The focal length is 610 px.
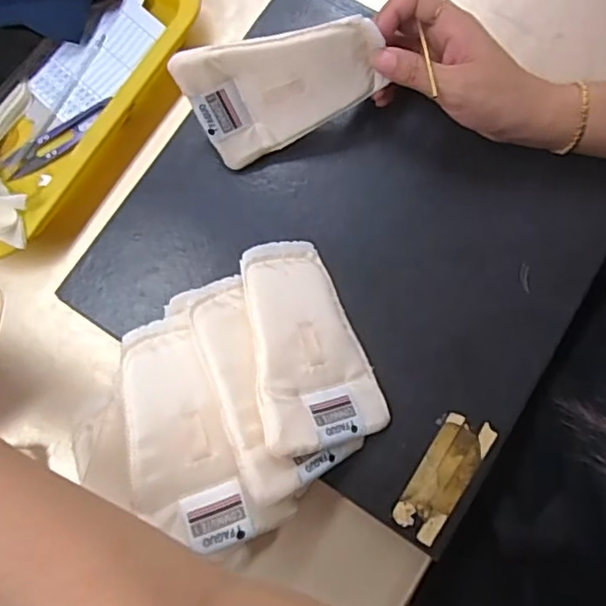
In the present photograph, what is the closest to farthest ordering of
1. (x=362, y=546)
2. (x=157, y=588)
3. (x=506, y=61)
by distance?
(x=157, y=588), (x=506, y=61), (x=362, y=546)

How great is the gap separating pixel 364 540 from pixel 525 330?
0.17 meters

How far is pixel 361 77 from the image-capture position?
0.38 metres

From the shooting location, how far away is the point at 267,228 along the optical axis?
427 mm

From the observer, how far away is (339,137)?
427 millimetres

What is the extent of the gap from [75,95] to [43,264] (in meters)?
0.13

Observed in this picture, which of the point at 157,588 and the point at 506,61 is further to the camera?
the point at 506,61

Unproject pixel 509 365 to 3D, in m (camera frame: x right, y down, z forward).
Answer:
(0.139, 0.037, 0.409)

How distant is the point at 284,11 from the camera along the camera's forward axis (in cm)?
43.7

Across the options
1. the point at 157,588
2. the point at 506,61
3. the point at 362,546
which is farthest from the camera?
the point at 362,546

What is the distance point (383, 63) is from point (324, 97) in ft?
0.14

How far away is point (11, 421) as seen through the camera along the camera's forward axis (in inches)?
17.67

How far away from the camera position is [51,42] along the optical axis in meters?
0.46

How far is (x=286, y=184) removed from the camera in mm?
427

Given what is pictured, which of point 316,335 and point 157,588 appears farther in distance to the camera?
point 316,335

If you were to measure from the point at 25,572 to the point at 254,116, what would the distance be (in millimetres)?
277

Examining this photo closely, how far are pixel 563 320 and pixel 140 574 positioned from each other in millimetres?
295

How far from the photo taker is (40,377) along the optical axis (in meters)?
0.46

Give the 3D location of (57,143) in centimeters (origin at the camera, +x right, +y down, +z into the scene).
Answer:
(-18.3, -12.4, 45.9)

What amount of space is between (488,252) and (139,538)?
279 mm

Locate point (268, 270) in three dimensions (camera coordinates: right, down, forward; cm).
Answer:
(-2.1, -2.5, 39.8)

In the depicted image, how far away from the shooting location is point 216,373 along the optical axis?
0.37 meters
